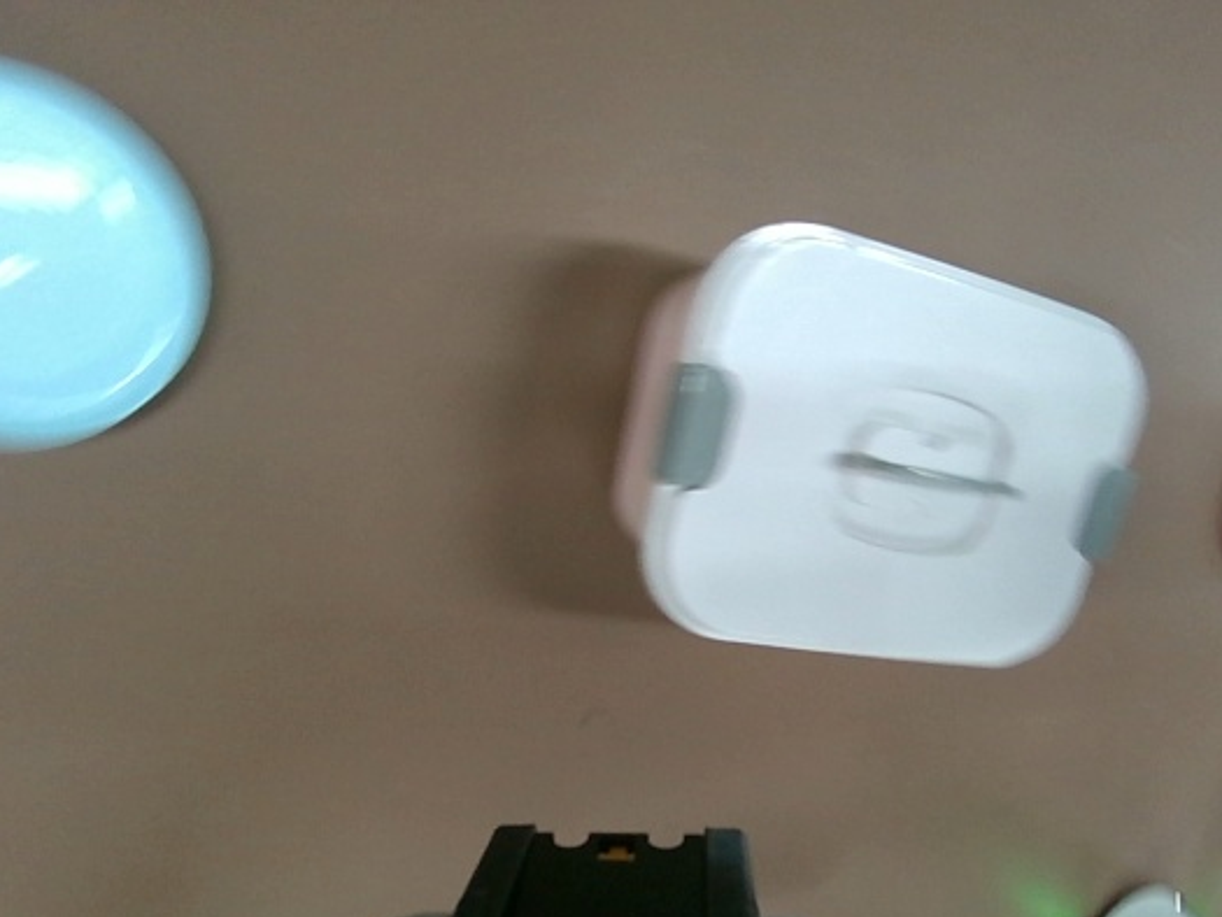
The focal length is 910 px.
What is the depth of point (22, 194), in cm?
46.9
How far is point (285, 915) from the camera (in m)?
0.646
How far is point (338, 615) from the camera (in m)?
0.600
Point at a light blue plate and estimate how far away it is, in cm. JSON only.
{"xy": [64, 238], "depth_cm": 48.0}
